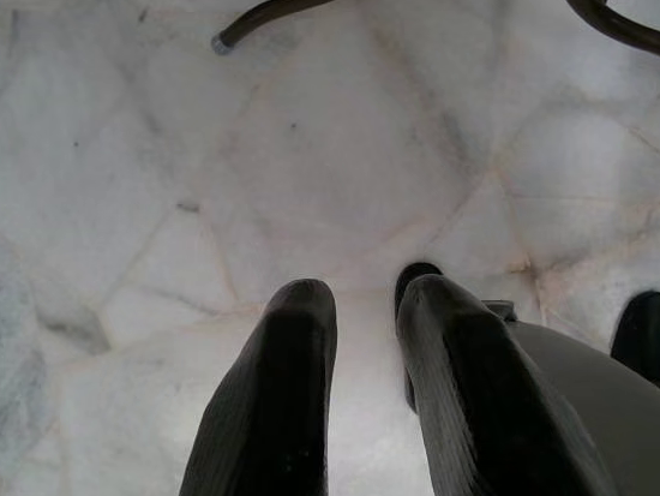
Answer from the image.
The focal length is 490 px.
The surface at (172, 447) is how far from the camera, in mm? 690 mm
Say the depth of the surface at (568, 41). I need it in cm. 64.5 cm
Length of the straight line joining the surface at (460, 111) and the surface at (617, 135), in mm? 206 mm
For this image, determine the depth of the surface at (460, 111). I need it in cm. 65.5 cm
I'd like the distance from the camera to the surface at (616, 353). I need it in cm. 62.6 cm
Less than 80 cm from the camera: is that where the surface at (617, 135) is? yep
